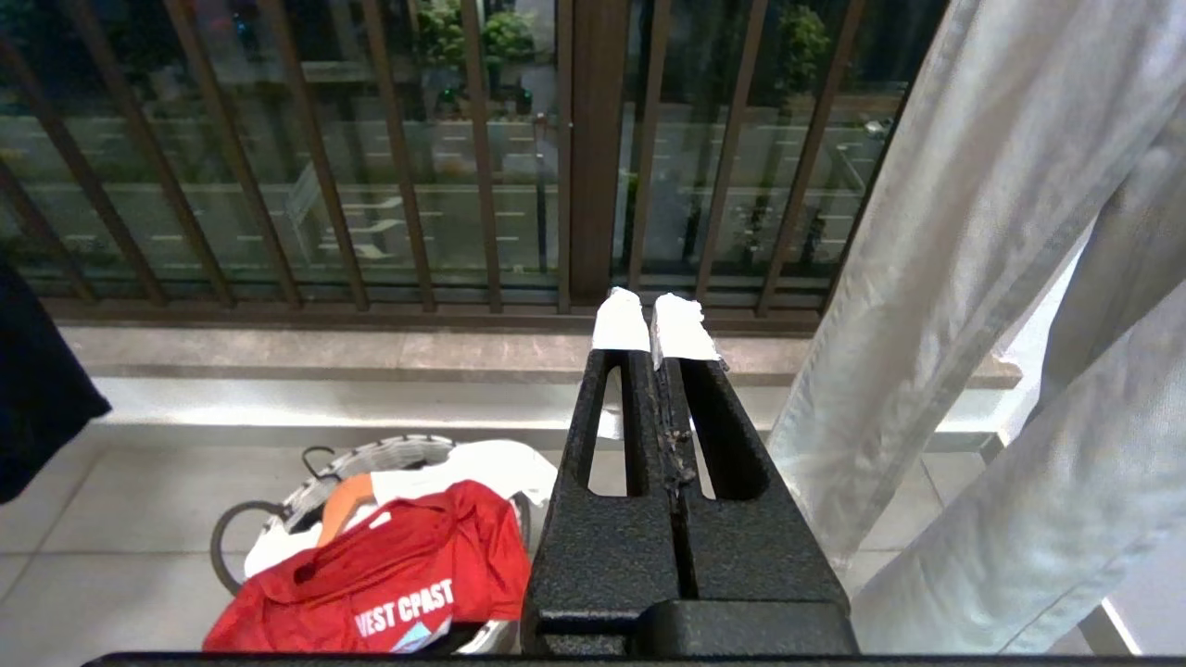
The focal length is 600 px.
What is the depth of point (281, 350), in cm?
112.6
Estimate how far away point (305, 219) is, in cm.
104.1
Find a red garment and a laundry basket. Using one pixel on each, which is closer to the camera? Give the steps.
Red garment: at (368, 594), depth: about 73.0 cm
Laundry basket: at (405, 452), depth: about 93.1 cm
Comparison: 73.0 < 93.1
Closer to the camera: red garment
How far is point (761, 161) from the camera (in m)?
0.966
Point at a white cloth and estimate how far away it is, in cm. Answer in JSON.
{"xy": [500, 464], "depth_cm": 87.3}
